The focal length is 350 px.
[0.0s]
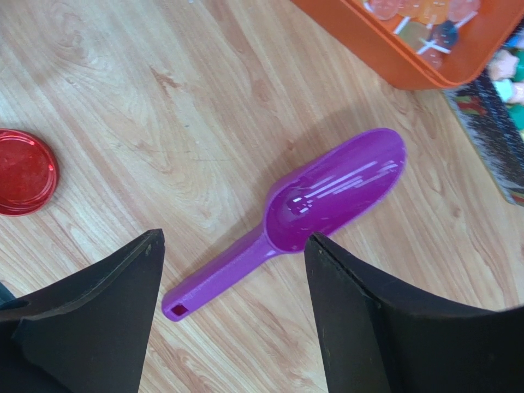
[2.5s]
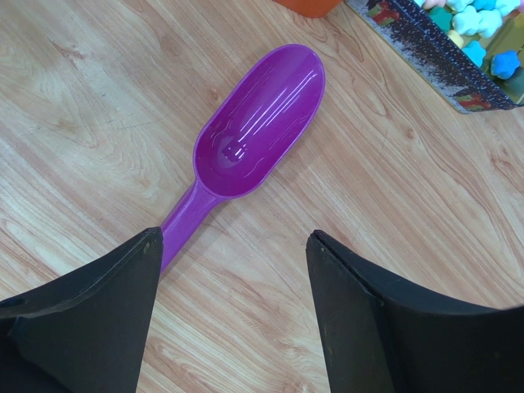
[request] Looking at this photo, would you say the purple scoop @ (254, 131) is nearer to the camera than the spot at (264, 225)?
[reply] yes
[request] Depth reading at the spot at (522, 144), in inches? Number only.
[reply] 14.4
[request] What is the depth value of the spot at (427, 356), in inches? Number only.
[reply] 2.3
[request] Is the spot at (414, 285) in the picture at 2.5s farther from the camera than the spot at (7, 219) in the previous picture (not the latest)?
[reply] no
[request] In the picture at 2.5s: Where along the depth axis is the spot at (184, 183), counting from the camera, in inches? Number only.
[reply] 11.3
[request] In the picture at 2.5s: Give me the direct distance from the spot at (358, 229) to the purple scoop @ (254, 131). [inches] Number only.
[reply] 5.6
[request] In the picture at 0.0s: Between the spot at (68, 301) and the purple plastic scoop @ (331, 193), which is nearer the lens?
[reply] spot at (68, 301)
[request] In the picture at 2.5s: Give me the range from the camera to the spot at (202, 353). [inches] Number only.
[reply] 12.3
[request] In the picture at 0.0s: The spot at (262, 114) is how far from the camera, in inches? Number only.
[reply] 11.2
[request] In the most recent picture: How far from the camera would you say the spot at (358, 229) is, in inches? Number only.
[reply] 13.1
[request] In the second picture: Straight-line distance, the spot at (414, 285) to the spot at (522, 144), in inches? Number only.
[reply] 14.2
